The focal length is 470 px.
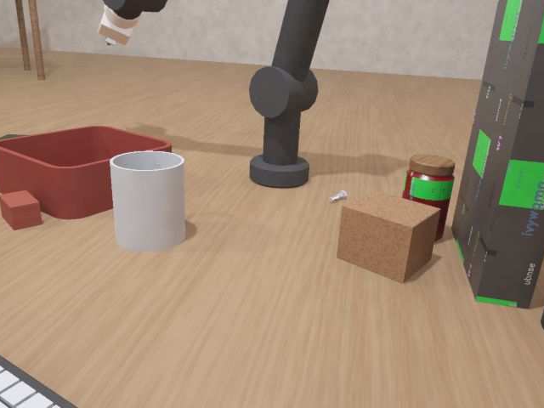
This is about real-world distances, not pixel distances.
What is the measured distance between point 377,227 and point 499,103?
7.18 inches

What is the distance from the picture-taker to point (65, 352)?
1.253 feet

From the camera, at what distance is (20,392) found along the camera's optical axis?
1.040ft

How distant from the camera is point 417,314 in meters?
0.462

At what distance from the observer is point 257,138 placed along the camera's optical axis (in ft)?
3.725

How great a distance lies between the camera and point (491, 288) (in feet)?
1.577

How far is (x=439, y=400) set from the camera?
354mm

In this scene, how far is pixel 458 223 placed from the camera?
621 mm

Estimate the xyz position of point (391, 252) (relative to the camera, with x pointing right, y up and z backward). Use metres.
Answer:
(0.131, -0.054, -0.515)

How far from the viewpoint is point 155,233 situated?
54.9 centimetres

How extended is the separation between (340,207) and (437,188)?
0.569 feet

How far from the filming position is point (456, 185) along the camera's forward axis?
860 millimetres

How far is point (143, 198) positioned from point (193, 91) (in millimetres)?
1379

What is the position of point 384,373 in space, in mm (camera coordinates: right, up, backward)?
(91, -137, -379)

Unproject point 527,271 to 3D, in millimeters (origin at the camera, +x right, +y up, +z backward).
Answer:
(254, -67, -467)

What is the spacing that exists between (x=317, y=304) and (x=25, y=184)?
0.454 metres
